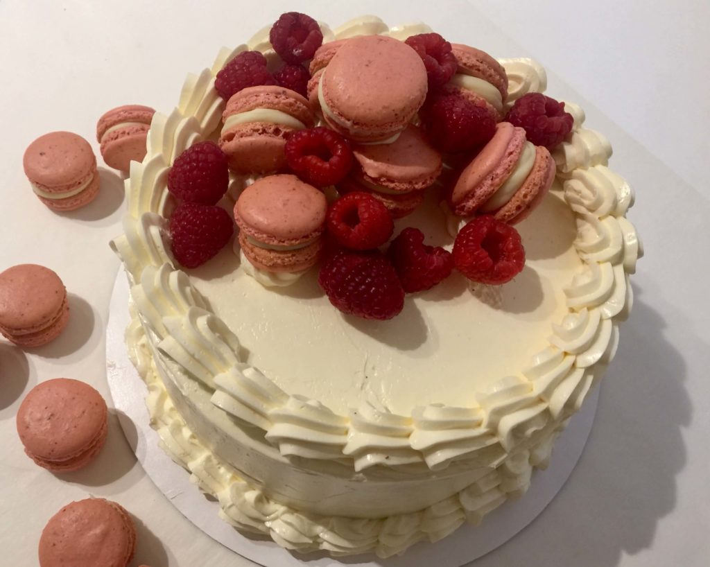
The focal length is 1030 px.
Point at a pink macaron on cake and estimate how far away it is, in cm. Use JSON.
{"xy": [279, 227], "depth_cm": 40.0}
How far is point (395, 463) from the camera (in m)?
0.39
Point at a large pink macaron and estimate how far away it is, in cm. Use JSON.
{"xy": [372, 88], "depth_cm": 39.6}
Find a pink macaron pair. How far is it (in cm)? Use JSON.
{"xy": [503, 177], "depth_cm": 41.8}
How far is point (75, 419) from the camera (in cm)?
46.3
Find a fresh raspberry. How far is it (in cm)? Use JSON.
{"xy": [362, 285], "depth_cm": 40.1}
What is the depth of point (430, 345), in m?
0.42
